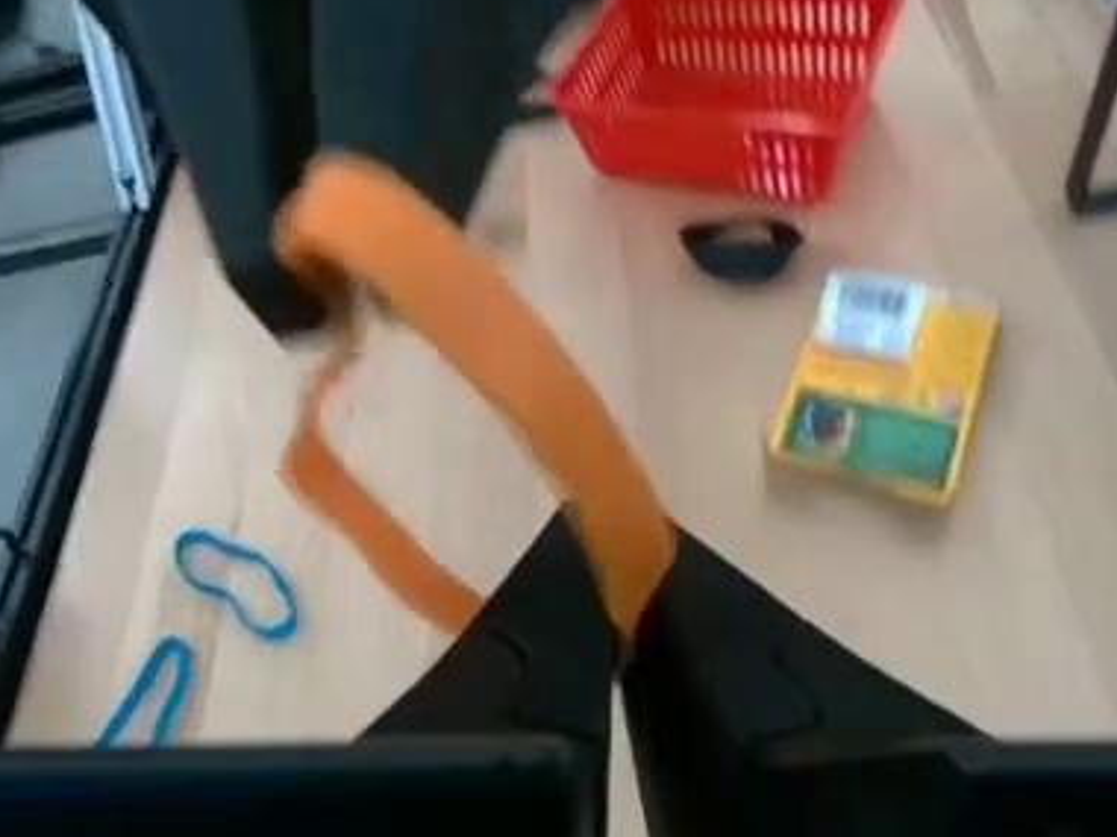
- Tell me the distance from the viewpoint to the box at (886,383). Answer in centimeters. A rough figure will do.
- Roughly 39 centimeters.
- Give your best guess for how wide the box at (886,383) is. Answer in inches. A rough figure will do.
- I'd say 3 inches.
